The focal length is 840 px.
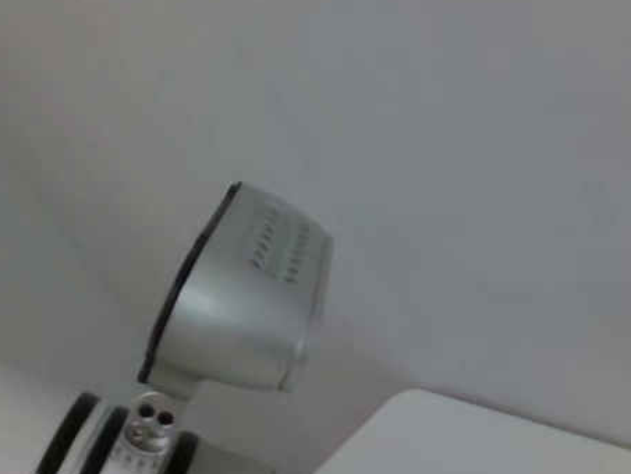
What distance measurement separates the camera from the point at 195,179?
2.284 feet

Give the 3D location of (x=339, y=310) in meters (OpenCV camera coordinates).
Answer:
(0.019, 0.060, 0.691)

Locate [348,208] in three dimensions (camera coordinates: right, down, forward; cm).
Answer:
(2.3, -2.0, 57.6)

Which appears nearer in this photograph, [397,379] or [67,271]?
[397,379]

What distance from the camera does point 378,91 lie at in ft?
1.542

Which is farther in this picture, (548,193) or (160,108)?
(160,108)

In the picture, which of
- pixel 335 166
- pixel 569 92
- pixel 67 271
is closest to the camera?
pixel 569 92

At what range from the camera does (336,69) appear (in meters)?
0.478

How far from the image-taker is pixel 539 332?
533 mm

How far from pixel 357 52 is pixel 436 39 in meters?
0.060

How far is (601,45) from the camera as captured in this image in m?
0.346

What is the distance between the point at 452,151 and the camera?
0.466 meters

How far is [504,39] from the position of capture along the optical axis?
14.98 inches

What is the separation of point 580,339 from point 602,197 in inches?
5.11

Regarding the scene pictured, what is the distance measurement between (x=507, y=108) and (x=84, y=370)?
0.791m

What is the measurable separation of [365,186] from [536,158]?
14.5cm

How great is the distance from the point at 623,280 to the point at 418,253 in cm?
15.2

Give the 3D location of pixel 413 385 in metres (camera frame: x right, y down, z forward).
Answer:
(0.080, 0.122, 0.694)

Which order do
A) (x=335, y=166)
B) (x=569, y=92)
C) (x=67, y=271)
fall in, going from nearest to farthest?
(x=569, y=92) → (x=335, y=166) → (x=67, y=271)

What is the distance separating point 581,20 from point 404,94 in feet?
0.426

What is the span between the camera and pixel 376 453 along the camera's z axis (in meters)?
0.663

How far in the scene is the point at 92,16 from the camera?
0.628 m

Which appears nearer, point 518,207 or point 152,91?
point 518,207
